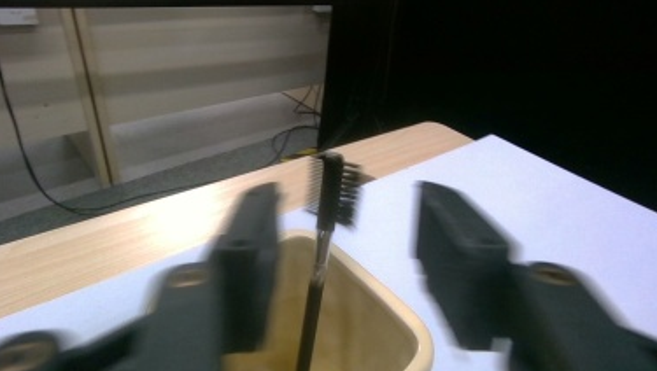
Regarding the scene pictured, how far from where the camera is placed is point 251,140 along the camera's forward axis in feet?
6.027

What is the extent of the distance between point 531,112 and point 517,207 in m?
0.715

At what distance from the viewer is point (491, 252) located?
0.073 meters

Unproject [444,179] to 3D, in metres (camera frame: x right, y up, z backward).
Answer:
(0.134, 0.007, -0.450)

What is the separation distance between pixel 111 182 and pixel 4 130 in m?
0.381

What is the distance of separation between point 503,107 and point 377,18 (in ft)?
1.658

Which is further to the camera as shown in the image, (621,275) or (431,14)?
(431,14)

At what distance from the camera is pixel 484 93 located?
1.115m

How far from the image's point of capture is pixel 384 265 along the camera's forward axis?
318 millimetres

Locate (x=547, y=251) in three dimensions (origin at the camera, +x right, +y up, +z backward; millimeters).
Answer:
(206, -62, -364)

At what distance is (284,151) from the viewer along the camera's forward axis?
5.953 feet

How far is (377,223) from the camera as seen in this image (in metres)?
0.364

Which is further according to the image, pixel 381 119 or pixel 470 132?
pixel 381 119

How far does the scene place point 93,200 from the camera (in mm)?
1329

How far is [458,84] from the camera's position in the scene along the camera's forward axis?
1179 millimetres

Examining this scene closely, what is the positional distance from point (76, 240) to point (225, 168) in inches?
52.24

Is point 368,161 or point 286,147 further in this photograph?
point 286,147

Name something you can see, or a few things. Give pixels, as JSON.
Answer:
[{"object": "brush", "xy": [317, 268]}]
